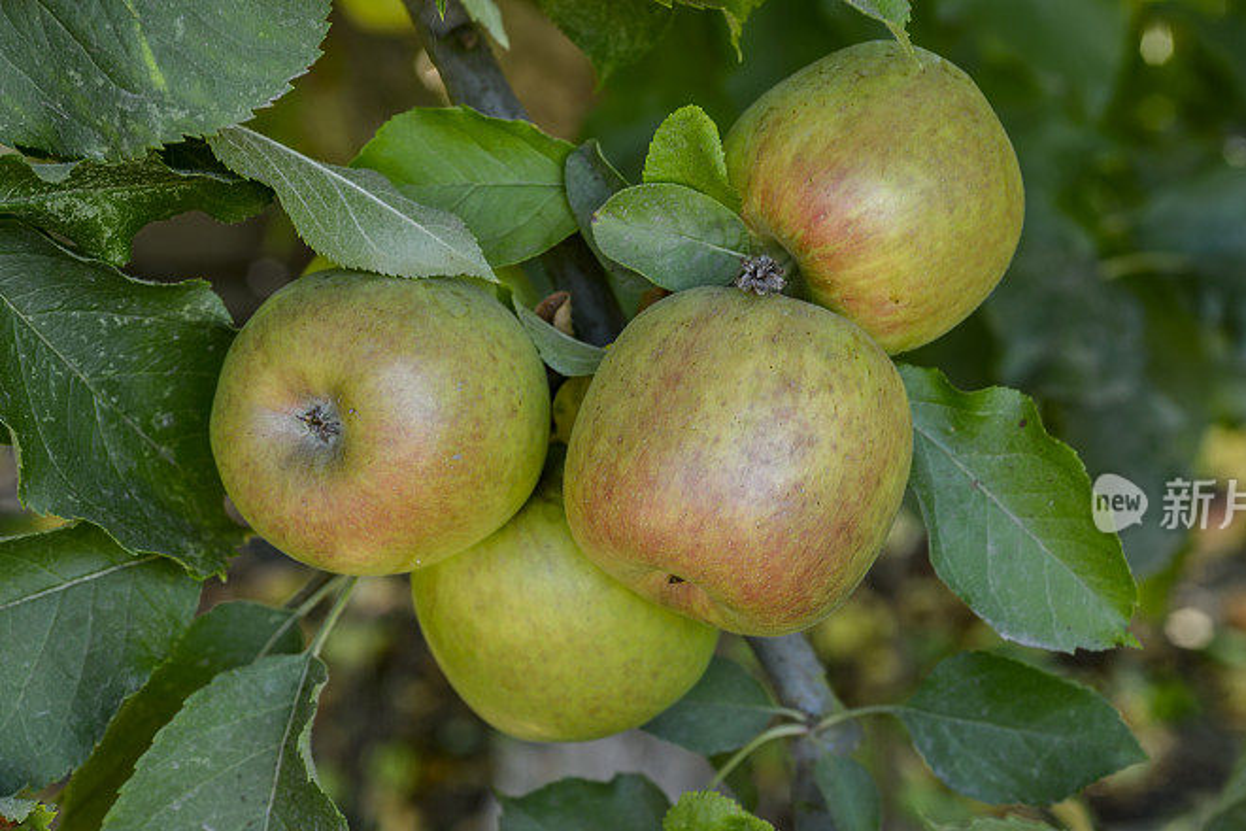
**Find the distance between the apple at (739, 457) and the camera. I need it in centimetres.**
39.8 cm.

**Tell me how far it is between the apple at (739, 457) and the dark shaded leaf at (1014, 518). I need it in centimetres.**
8.3 cm.

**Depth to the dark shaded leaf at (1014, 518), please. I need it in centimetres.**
45.3 cm.

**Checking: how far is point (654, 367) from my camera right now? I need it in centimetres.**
40.4 cm.

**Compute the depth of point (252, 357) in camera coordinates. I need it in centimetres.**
41.5 cm.

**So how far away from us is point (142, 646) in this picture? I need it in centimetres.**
44.6 cm.

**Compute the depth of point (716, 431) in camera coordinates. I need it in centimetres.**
39.9 cm.

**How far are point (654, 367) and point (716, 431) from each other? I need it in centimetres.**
1.9 cm.

